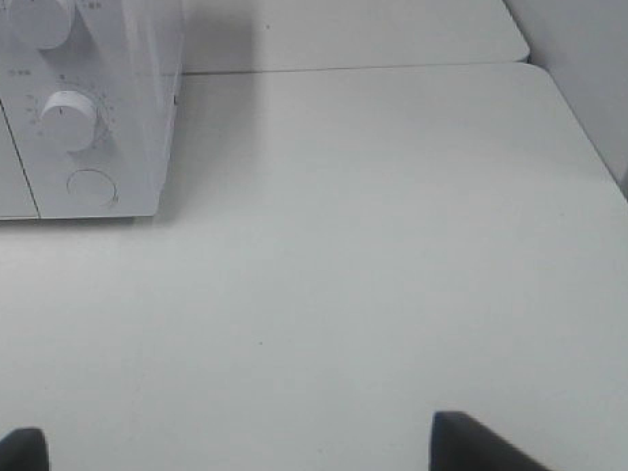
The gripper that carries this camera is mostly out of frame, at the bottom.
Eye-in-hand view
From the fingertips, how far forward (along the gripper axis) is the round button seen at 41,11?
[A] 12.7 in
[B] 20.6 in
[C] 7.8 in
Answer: A
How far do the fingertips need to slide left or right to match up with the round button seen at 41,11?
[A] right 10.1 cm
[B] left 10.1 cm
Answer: B
